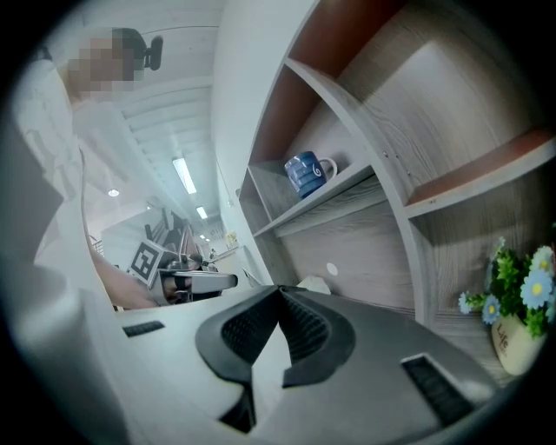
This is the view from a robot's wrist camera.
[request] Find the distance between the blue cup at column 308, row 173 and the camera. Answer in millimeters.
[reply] Somewhere near 251 mm.
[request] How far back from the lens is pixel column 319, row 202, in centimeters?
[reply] It's roughly 29.1 cm from the lens.
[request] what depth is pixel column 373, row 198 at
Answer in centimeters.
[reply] Pixel column 373, row 198 sits about 22.8 cm away.
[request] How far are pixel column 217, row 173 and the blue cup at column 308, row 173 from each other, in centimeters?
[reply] I get 234.6 cm.
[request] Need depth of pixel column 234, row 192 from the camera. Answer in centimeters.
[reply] Around 140.6 cm.
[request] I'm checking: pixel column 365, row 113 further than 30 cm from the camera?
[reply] No
